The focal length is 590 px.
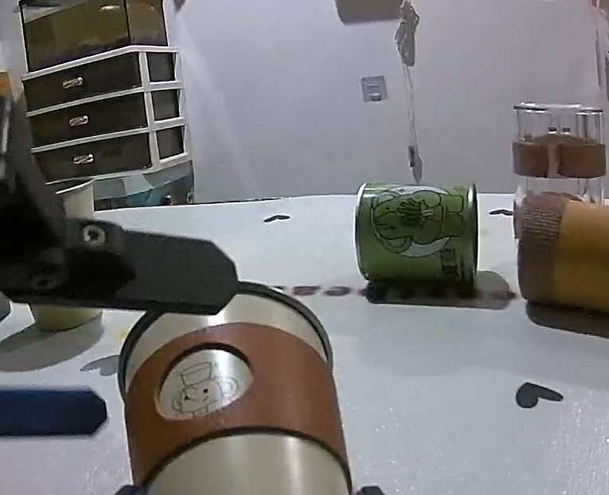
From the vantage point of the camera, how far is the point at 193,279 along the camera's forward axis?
124 mm

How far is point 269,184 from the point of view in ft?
4.619

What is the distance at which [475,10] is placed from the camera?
1.162m

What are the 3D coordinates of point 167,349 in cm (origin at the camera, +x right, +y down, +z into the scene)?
(-3.3, 2.4, 13.8)

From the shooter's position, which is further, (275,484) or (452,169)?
(452,169)

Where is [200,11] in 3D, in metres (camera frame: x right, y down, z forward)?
(-0.233, -0.567, 1.324)

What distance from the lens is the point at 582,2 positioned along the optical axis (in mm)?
1083

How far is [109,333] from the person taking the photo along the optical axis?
0.393 m

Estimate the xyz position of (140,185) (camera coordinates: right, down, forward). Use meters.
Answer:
(-0.339, -0.135, 1.213)

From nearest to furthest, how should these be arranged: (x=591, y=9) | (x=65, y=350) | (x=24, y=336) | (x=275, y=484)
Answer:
(x=275, y=484) → (x=65, y=350) → (x=24, y=336) → (x=591, y=9)

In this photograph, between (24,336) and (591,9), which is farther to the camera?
(591,9)

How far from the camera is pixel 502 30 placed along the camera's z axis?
3.795 feet

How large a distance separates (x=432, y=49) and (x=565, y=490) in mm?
1154

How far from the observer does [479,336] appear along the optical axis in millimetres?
335

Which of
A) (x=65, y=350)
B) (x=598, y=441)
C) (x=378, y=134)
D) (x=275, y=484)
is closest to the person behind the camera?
(x=275, y=484)

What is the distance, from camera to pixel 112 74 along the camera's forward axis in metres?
1.198

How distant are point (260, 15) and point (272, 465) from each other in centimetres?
131.6

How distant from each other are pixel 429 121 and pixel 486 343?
100.6 cm

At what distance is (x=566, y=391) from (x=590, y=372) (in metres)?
0.028

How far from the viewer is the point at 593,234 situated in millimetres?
324

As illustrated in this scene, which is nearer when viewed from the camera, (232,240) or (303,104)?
(232,240)

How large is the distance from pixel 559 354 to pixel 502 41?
1034 millimetres

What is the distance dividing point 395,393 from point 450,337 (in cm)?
7.2
